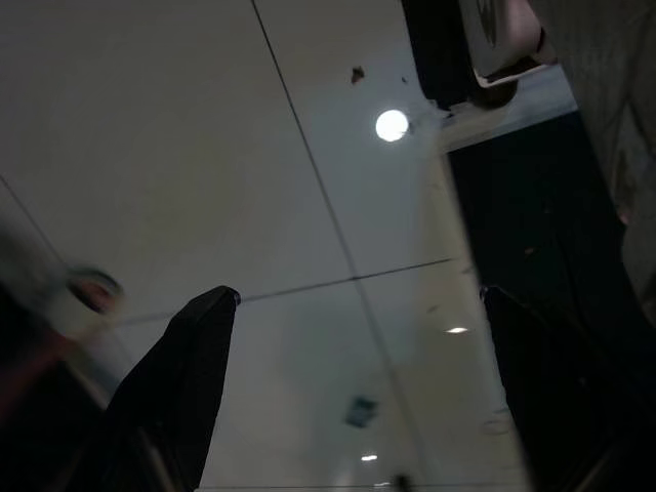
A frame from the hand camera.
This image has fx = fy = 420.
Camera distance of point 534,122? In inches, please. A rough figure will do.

around 19 inches

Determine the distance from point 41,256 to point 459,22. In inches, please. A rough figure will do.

around 35 inches

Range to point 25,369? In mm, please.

around 859 millimetres

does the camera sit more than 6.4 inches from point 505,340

no

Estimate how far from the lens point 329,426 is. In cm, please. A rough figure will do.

around 86 centimetres

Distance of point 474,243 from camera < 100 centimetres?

yes

